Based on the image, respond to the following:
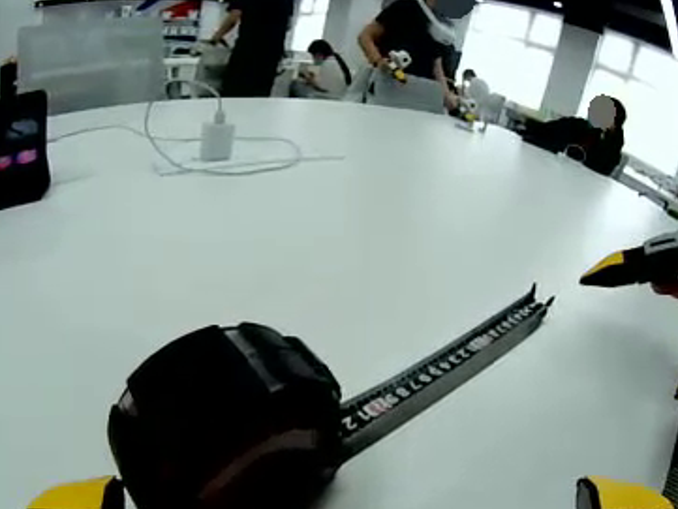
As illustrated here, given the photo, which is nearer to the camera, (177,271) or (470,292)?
(177,271)

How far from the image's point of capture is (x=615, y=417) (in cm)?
22.3

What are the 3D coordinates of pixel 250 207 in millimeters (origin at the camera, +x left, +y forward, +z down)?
(95, 423, -52)

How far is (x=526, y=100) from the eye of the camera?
5.17 metres

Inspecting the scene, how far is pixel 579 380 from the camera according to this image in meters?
0.26

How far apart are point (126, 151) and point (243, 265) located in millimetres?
388

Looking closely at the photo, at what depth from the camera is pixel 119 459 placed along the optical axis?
0.339 feet

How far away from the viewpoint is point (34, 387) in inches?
6.78

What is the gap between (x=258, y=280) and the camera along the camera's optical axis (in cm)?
30.5

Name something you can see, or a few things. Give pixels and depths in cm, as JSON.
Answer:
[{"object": "case", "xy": [226, 436], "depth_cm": 9.5}]

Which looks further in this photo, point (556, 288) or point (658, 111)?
point (658, 111)

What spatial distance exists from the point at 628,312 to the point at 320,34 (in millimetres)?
6869

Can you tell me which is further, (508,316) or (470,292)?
(470,292)

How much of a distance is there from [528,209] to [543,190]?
0.729ft

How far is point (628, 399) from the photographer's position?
0.24 meters

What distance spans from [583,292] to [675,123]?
17.646ft

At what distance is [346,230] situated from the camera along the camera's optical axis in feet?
1.36

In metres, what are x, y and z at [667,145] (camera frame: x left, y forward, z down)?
(-4.164, 3.684, -1.569)
